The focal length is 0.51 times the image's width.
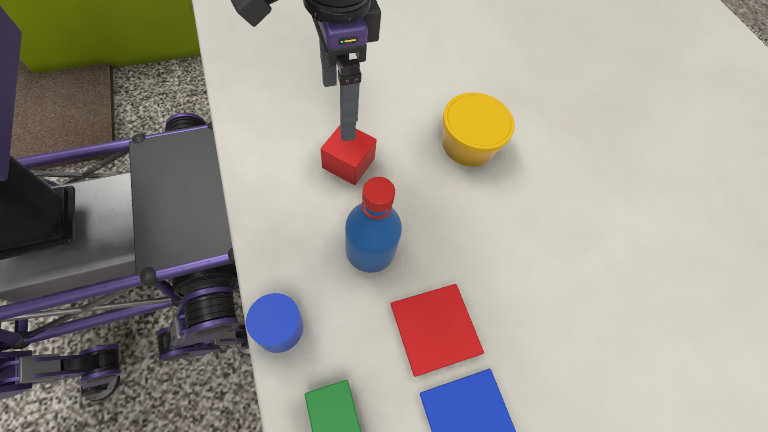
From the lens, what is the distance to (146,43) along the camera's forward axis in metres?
1.601

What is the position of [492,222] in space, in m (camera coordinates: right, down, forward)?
(0.161, 0.010, 0.601)

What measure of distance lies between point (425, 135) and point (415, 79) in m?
0.124

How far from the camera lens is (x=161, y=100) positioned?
1597 mm

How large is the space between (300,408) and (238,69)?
547 millimetres

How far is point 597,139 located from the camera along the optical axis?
2.274 feet

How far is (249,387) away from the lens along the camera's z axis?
1159 mm

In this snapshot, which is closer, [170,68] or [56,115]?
[56,115]

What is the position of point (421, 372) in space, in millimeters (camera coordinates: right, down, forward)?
(45, 190, 491)

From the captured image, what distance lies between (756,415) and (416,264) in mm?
462

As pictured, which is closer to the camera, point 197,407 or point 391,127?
point 391,127

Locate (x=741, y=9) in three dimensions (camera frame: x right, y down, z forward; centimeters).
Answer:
(195.6, -113.0, 221.8)

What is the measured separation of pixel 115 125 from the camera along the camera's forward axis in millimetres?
1525

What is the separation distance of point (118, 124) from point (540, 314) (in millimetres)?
1632

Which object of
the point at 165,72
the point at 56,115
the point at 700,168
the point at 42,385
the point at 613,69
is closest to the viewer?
the point at 700,168

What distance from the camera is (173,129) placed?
91.5cm

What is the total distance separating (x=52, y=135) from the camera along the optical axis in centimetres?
144.9

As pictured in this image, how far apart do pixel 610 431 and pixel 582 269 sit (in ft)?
0.672

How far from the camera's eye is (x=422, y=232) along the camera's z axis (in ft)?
1.916

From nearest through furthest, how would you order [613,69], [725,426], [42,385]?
[725,426] < [613,69] < [42,385]

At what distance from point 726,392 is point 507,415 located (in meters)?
0.295

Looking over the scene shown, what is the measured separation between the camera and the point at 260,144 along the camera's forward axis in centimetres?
62.9

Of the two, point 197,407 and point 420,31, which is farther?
point 197,407
